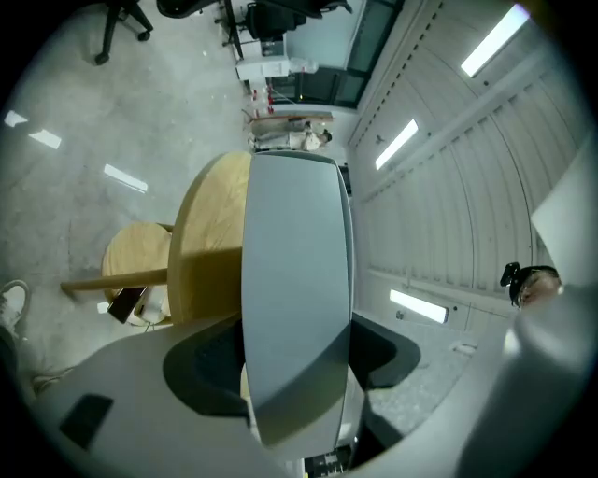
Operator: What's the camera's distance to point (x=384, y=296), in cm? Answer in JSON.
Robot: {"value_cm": 342.4}
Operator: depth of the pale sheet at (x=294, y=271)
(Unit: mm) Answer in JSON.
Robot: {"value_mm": 73}
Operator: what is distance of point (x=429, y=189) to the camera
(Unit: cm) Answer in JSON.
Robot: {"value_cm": 205.1}
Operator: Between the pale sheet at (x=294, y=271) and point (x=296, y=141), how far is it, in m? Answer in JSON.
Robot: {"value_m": 4.070}
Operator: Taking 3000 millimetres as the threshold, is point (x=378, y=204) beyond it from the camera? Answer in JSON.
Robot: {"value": true}
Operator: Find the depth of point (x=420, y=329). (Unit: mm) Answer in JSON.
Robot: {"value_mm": 2109}
